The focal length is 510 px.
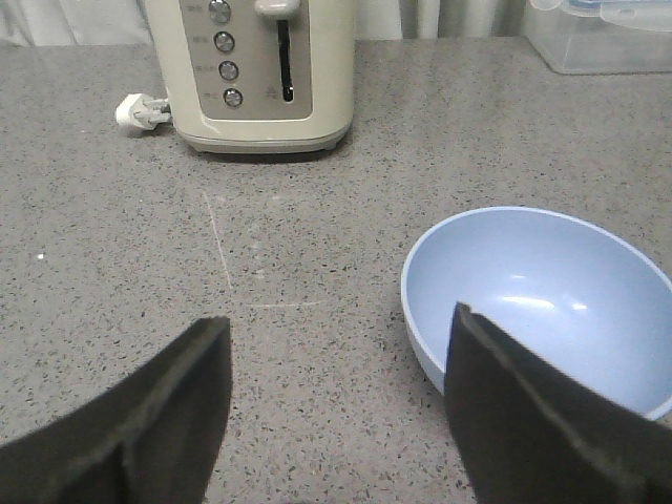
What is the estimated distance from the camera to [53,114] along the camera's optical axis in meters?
0.484

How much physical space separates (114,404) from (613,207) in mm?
388

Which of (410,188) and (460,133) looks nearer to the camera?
(410,188)

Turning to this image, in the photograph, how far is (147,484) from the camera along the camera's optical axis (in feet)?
0.243

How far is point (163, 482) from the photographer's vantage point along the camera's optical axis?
0.079m

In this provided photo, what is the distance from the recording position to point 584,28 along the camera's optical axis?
49.5 centimetres

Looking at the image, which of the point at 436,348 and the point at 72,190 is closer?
the point at 436,348

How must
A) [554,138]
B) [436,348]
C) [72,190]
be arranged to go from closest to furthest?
[436,348]
[72,190]
[554,138]

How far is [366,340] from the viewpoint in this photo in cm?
29.5

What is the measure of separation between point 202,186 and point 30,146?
0.547 feet

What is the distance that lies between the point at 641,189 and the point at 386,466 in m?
0.295

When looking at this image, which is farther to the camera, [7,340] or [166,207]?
[166,207]

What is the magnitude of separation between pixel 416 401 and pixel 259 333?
9.6 cm

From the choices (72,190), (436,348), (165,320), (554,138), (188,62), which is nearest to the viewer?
(436,348)

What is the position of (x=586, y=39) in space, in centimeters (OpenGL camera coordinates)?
(24.2, 18.4, -50.4)

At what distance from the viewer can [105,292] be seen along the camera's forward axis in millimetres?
322

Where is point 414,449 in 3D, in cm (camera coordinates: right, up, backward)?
(3.7, -10.6, -24.9)

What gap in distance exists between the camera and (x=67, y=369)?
0.928ft

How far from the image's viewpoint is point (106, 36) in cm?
59.6

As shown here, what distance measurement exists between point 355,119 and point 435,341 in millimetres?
256

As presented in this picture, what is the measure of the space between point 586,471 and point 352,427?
0.204 m

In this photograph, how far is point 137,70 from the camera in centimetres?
55.1

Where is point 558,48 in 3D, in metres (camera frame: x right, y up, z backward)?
(0.225, 0.183, -0.528)
